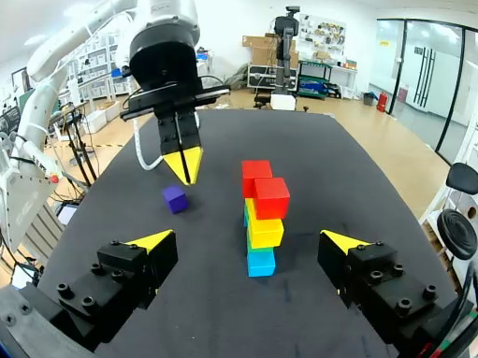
Does the red cube at (272, 196) have to move farther from or closer to the camera to get to the purple cube at (175, 198)?
a: closer
b: farther
b
The red cube at (272, 196) stays where it is. Does the purple cube at (175, 198) need to be moved left or right to reach it?
a: left
b: right
b
What horizontal direction, left or right, takes the yellow cube at (266, 232) to the purple cube at (175, 198) in this picture?
a: right
b: left
b
The purple cube at (175, 198) is the target. Does the yellow cube at (266, 232) need to go farther from the camera or closer to it to reach it? Choose one.
a: farther
b: closer
a
Does the red cube at (272, 196) have a width larger than 2 centimeters?
a: No
b: Yes
b
